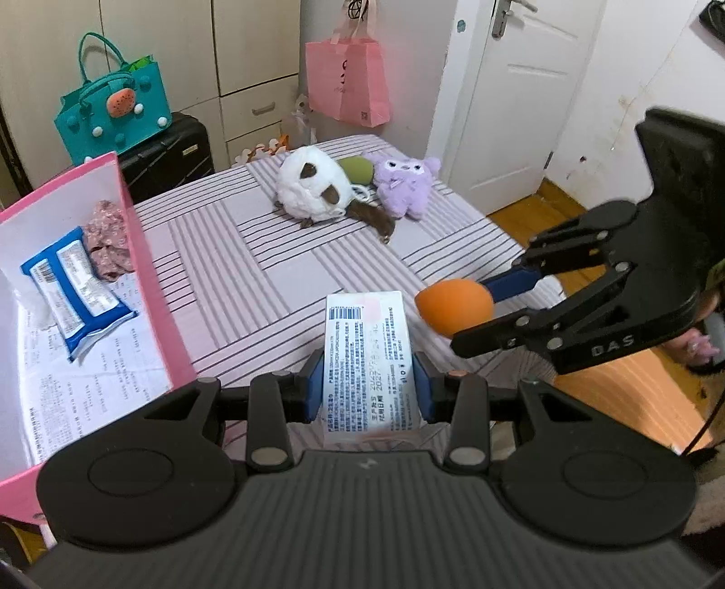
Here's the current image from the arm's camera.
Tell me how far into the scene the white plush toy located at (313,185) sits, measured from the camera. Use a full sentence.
The distance from the camera to the white plush toy located at (313,185) comes out to 327 mm.

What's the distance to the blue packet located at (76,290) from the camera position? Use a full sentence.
The blue packet located at (76,290) lies at roughly 233 mm from the camera.

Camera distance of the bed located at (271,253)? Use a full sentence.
From where the picture was taken, the bed located at (271,253) is about 334 mm away.

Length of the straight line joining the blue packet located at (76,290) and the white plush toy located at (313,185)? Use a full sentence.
The actual distance between the blue packet located at (76,290) and the white plush toy located at (313,185) is close to 261 mm.

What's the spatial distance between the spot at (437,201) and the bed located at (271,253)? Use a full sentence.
A string stretched from the spot at (437,201) to the bed located at (271,253) would measure 219 mm.

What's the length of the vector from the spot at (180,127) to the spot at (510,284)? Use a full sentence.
The direct distance between the spot at (180,127) and the spot at (510,284) works out to 926 mm.

